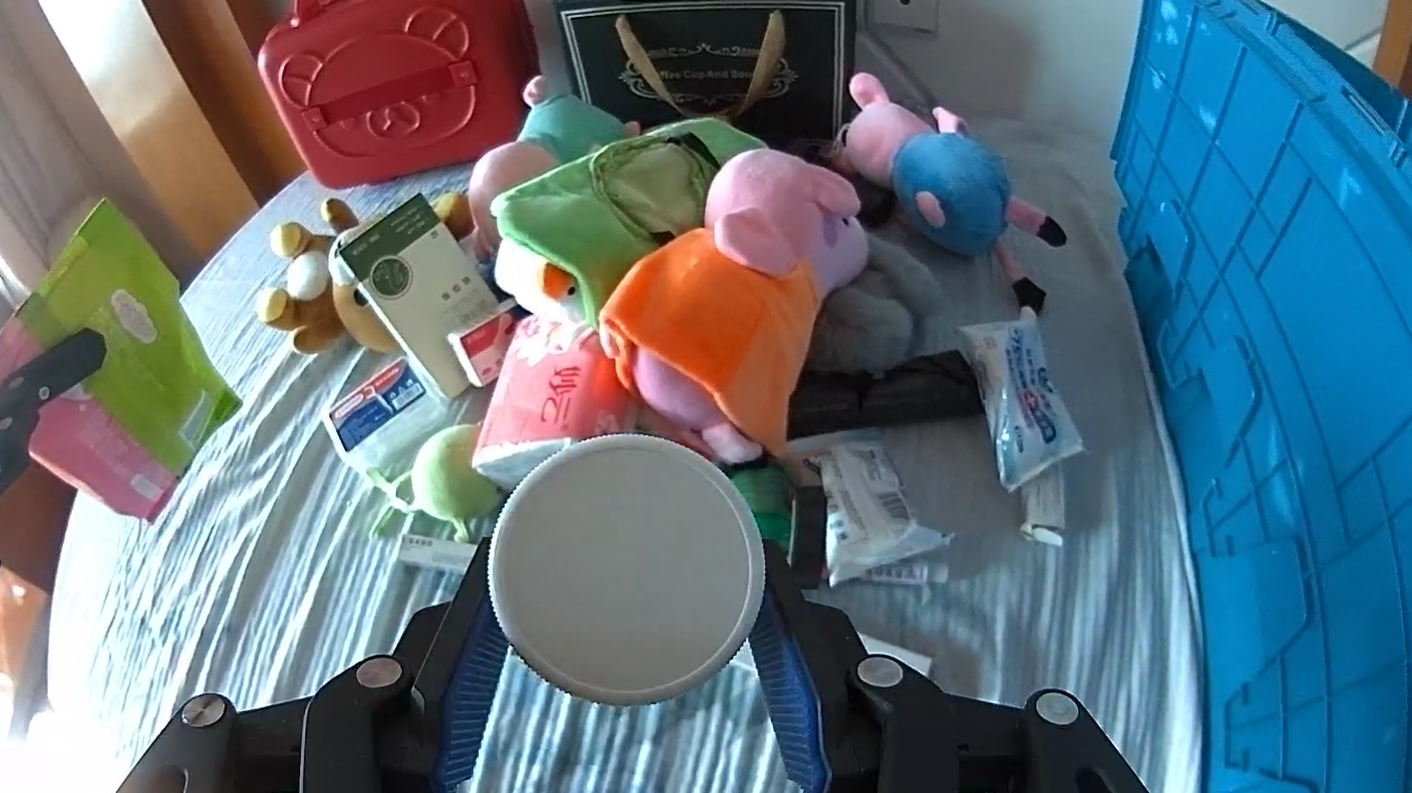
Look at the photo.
If the pink pig toy seen at (705, 327) is pushed straight away from the green plush toy seen at (445, 488), which way does the pink pig toy seen at (705, 327) slide in the image, right or left? Answer: right
A cursor meant for the green plush toy seen at (445, 488) was placed on the pink pig toy seen at (705, 327) by mistake. Which direction, as seen in this photo, corrects it: left or right? Answer: left
